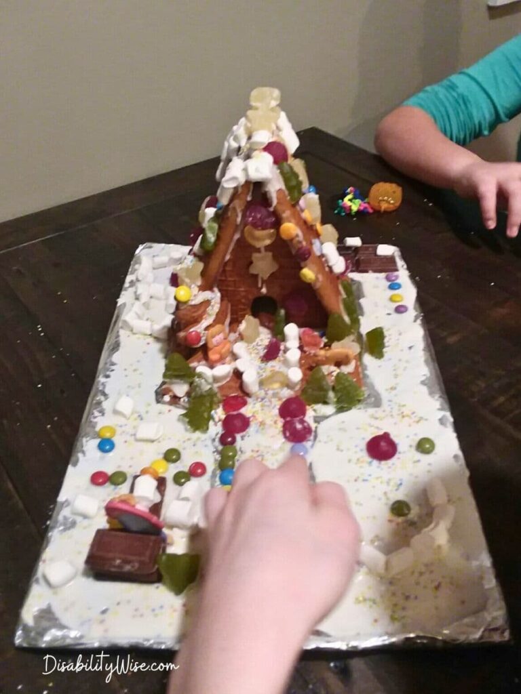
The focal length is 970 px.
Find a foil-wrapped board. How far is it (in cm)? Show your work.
Location: (335, 455)
Endpoints: (53, 514), (467, 486)
Apparent size = sqrt((467 - 53)**2 + (514 - 486)**2) = 415 px
Physical size ~ 26.4 cm
Depth = focal length * physical size / apparent size = 970 * 26.4 / 415 = 61.7 cm
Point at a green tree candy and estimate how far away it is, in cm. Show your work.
Location: (178, 570)
Endpoints: (161, 575), (199, 565)
Apparent size = sqrt((199 - 161)**2 + (575 - 565)**2) = 39 px
Physical size ~ 2.3 cm
Depth = focal length * physical size / apparent size = 970 * 2.3 / 39 = 57.2 cm
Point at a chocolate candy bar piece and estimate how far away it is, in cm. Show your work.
Location: (125, 556)
Endpoints: (88, 552), (156, 558)
Apparent size = sqrt((156 - 88)**2 + (558 - 552)**2) = 68 px
Physical size ~ 4.0 cm
Depth = focal length * physical size / apparent size = 970 * 4.0 / 68 = 57.1 cm
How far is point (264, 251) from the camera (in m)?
0.680
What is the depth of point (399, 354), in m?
0.729
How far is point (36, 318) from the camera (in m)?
0.798
